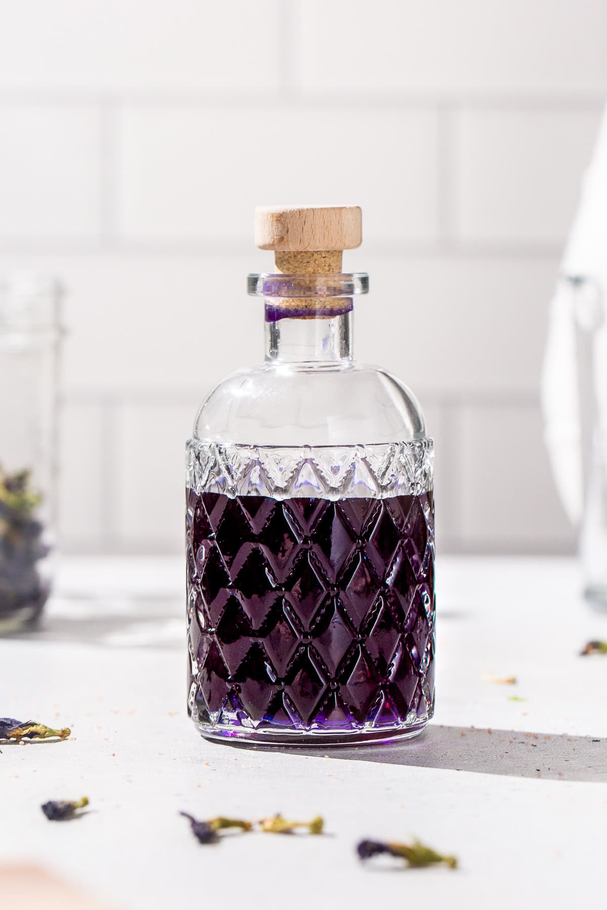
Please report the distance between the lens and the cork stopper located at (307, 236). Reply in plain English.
The cork stopper located at (307, 236) sits 21.5 in from the camera.
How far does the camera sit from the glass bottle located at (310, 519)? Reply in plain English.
From the lens, the glass bottle located at (310, 519) is about 21.7 in away.
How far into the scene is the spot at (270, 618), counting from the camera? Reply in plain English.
The distance between the lens and the spot at (270, 618) is 21.8 in.
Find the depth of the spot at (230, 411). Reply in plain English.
Measured from the camera, the spot at (230, 411) is 22.2 in away.
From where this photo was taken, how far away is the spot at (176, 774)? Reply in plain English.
Measured from the camera, the spot at (176, 774) is 21.2 in away.
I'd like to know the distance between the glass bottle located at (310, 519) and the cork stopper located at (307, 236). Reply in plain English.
Between the glass bottle located at (310, 519) and the cork stopper located at (307, 236), the distance is 3.3 in.
